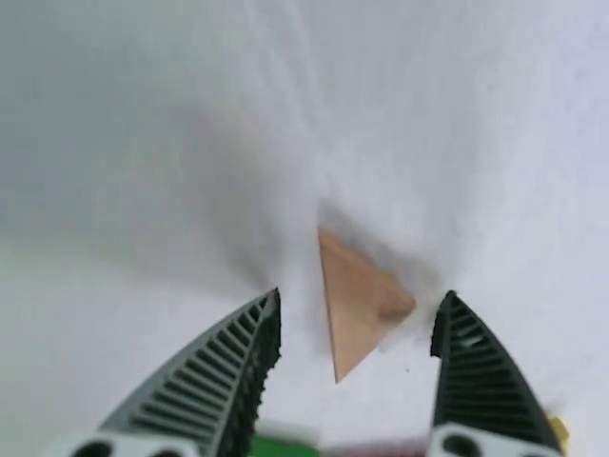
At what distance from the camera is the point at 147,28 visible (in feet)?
0.339

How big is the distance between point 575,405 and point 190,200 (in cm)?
14.6

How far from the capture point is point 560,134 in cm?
11.4

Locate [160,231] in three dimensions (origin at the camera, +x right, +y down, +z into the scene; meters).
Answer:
(-0.038, 0.002, 0.124)

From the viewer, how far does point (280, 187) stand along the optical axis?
0.120 metres

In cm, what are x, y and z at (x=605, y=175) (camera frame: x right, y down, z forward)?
(8.5, -1.3, 11.8)

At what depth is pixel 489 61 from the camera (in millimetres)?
107

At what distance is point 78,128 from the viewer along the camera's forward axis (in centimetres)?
11.2

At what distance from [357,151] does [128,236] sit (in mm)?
69

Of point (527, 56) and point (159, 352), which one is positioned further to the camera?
point (159, 352)

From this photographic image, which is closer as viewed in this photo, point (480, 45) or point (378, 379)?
point (480, 45)

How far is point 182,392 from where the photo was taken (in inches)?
3.57

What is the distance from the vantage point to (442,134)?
0.375 ft

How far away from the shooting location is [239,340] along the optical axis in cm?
10.6

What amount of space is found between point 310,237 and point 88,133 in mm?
66

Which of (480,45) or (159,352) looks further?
(159,352)

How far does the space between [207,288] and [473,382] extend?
0.077 m

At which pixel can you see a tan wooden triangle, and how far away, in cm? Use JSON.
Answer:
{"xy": [357, 315], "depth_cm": 13.2}
